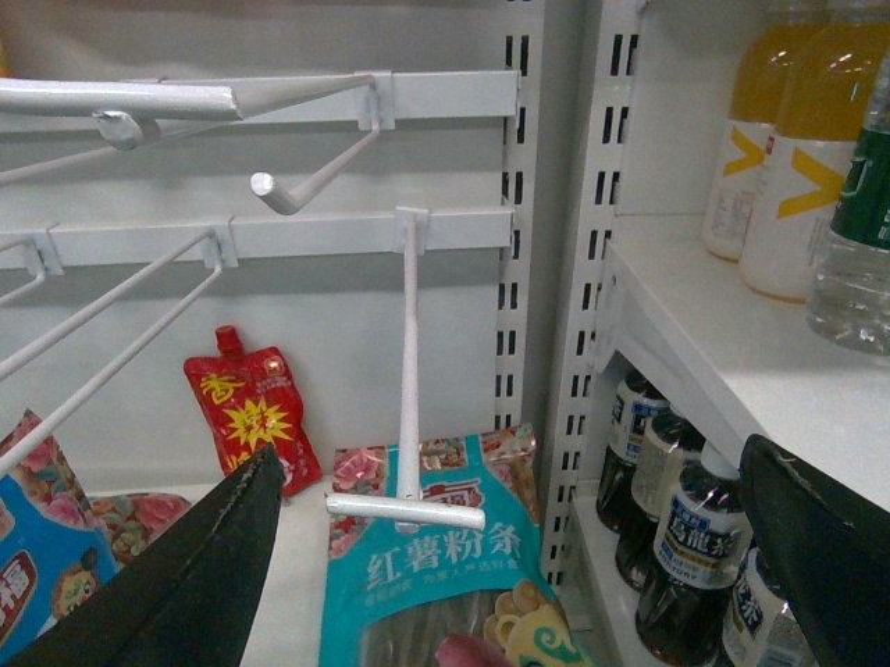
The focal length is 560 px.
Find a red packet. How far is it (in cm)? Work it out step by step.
Location: (245, 389)
Endpoints: (211, 428), (298, 395)
Size in the image = sqrt((298 - 211)^2 + (428 - 395)^2) = 93 px
Real size ≈ 8.4 cm
Distance = focal length * real size / size in the image = 560 * 8.4 / 93 = 50.6 cm
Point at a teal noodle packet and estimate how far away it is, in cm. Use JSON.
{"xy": [437, 596], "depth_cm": 40.3}
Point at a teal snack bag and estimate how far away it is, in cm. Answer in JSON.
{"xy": [57, 559], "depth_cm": 32.1}
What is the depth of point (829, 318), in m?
0.323
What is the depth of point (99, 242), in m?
0.407
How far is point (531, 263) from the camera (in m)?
0.511
